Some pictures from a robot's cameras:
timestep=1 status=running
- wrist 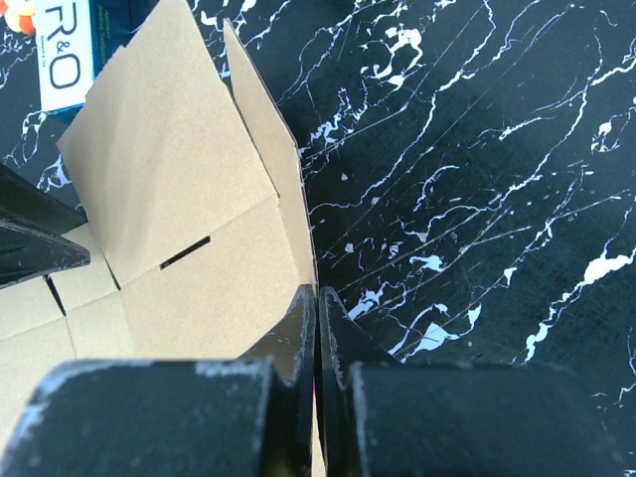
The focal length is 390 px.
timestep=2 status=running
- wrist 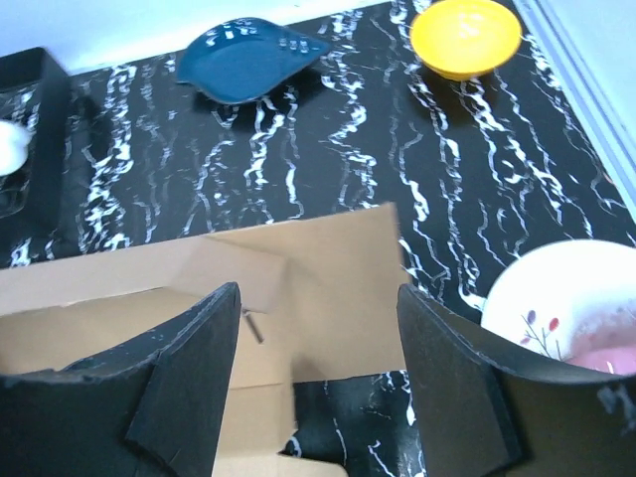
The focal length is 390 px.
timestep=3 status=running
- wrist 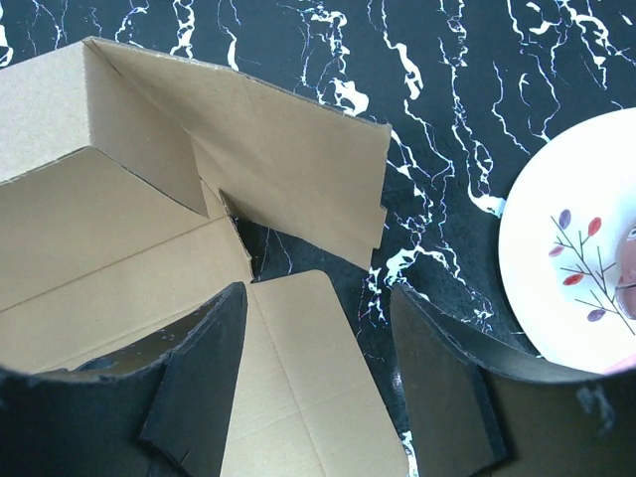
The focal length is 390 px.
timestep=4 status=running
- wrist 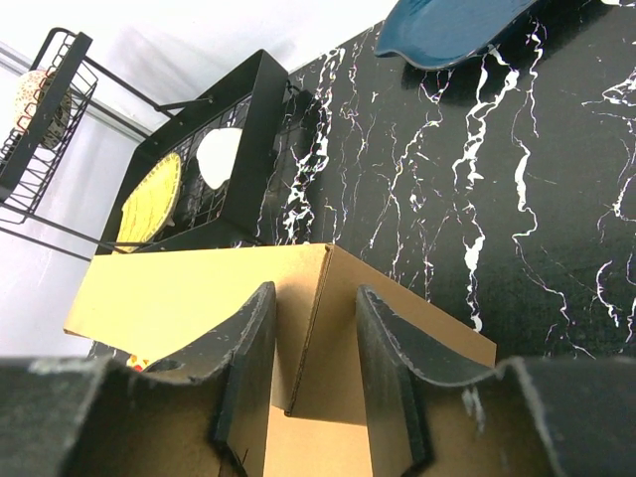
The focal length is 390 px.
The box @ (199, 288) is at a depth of 18.7 cm.
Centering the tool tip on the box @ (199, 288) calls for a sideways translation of 5.7 cm left.
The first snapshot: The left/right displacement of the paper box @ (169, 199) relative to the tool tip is 9.7 cm left.
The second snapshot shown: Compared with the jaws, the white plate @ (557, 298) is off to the right.
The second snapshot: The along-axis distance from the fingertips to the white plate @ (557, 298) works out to 11.4 cm.
